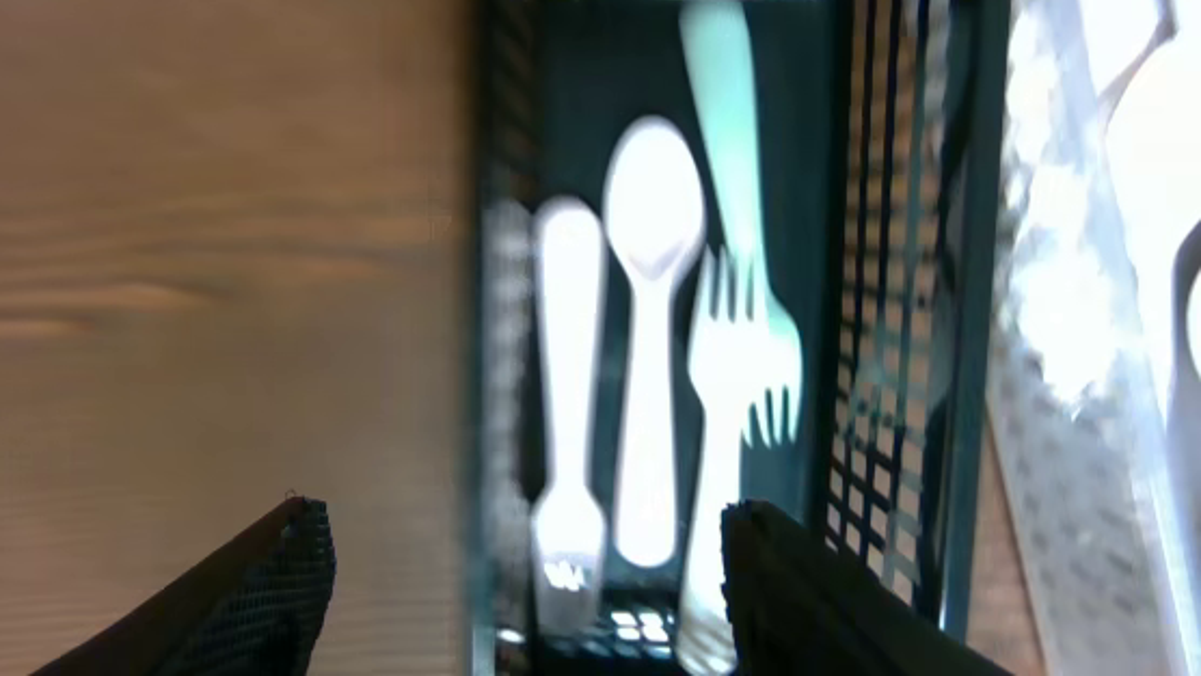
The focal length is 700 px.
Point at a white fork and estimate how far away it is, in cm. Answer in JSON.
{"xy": [729, 340], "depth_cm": 26.0}
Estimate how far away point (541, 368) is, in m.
0.269
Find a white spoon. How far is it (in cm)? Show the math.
Position in the image: (655, 212)
Edge pixels: (654, 117), (654, 566)
Apparent span = 566 - 117 = 449 px
True span: about 17.1 cm
Depth = focal length * true span / apparent span = 700 * 17.1 / 449 = 26.7 cm
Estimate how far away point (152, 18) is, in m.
0.272
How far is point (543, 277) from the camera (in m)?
0.265
